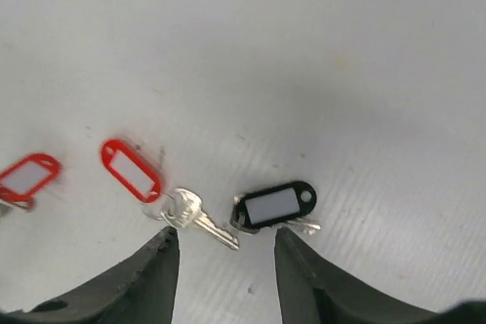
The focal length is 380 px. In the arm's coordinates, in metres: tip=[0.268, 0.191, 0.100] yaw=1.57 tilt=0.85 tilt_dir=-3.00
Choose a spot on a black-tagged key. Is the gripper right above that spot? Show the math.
Black-tagged key: at (266, 207)
Where the gripper would land: (248, 214)
Error right in the image ≈ 0.011 m
Error up in the image ≈ 0.004 m
Image right, in the arm's axes = (cos(yaw), sin(yaw)) = (cos(1.57), sin(1.57)) = (0.001, 1.000)
Image up, in the arm's axes = (-sin(yaw), cos(yaw)) = (-1.000, 0.001)
Move = error right × image right + error up × image up = 0.011 × (0.001, 1.000) + 0.004 × (-1.000, 0.001) = (-0.004, 0.011) m
Goal = tip + move = (0.268, 0.191) + (-0.004, 0.011) = (0.264, 0.202) m
Distance to move = √((-0.004)² + 0.011²) = 0.012 m
Lined up (within 0.02 m)? 0.012 < 0.02, so yes
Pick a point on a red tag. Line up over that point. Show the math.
Red tag: at (16, 184)
Where the gripper would land: (248, 214)
Error right in the image ≈ -0.156 m
Error up in the image ≈ 0.016 m
Image right, in the arm's axes = (cos(yaw), sin(yaw)) = (cos(1.57), sin(1.57)) = (0.001, 1.000)
Image up, in the arm's axes = (-sin(yaw), cos(yaw)) = (-1.000, 0.001)
Move = error right × image right + error up × image up = -0.156 × (0.001, 1.000) + 0.016 × (-1.000, 0.001) = (-0.016, -0.156) m
Goal = tip + move = (0.268, 0.191) + (-0.016, -0.156) = (0.252, 0.035) m
Distance to move = √((-0.016)² + (-0.156)²) = 0.157 m
Lined up to begin with (within 0.02 m)? 0.157 ≥ 0.02, so no
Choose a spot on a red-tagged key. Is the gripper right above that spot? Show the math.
Red-tagged key: at (126, 165)
Where the gripper would land: (248, 214)
Error right in the image ≈ -0.077 m
Error up in the image ≈ 0.029 m
Image right, in the arm's axes = (cos(yaw), sin(yaw)) = (cos(1.57), sin(1.57)) = (0.001, 1.000)
Image up, in the arm's axes = (-sin(yaw), cos(yaw)) = (-1.000, 0.001)
Move = error right × image right + error up × image up = -0.077 × (0.001, 1.000) + 0.029 × (-1.000, 0.001) = (-0.029, -0.077) m
Goal = tip + move = (0.268, 0.191) + (-0.029, -0.077) = (0.239, 0.114) m
Distance to move = √((-0.029)² + (-0.077)²) = 0.082 m
Lined up (within 0.02 m)? 0.082 ≥ 0.02, so no
